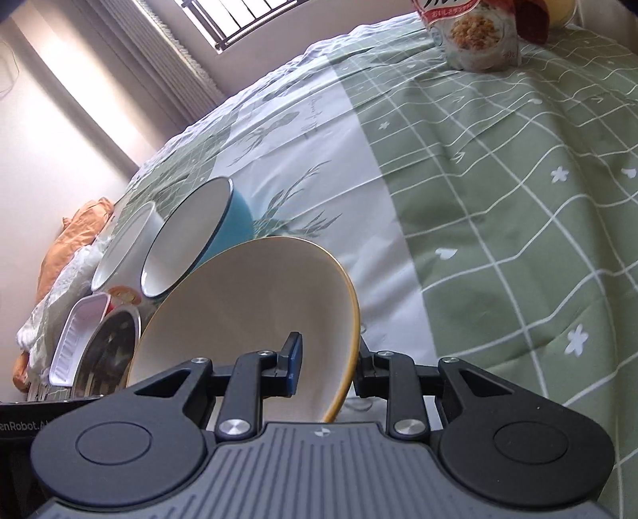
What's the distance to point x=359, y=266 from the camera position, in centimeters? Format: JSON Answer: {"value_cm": 21.0}
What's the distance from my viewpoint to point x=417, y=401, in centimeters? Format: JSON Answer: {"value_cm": 6.7}
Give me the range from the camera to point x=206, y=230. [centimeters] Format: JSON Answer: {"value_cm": 28.9}
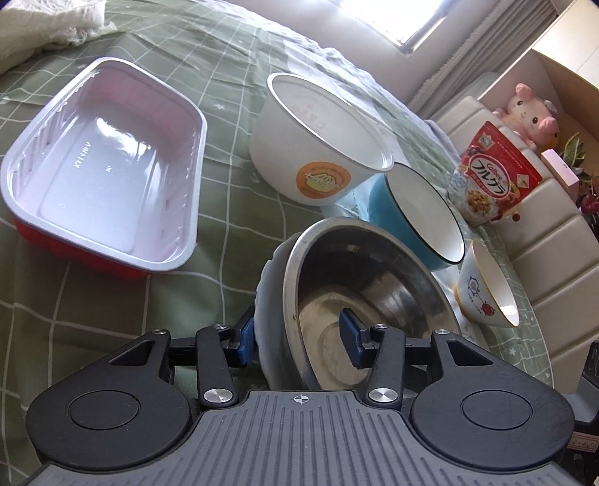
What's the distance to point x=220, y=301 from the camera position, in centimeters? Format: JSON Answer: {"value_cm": 16.6}
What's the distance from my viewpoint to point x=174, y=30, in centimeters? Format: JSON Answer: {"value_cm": 36.1}
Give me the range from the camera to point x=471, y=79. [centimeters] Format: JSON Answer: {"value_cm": 158.2}
